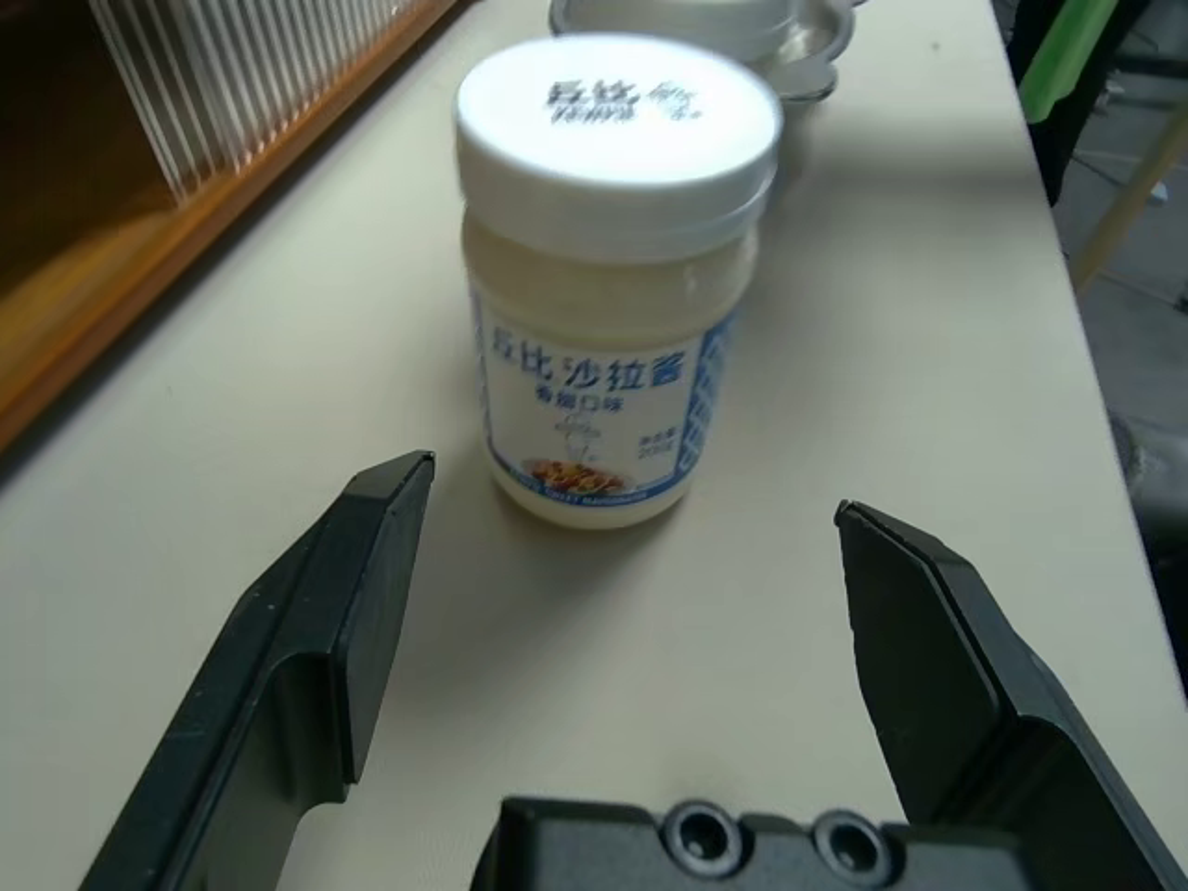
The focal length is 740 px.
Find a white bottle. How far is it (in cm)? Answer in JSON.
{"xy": [617, 153], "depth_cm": 12.5}
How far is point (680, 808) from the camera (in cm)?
6.3
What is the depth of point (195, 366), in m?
0.23
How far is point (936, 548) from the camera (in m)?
0.09
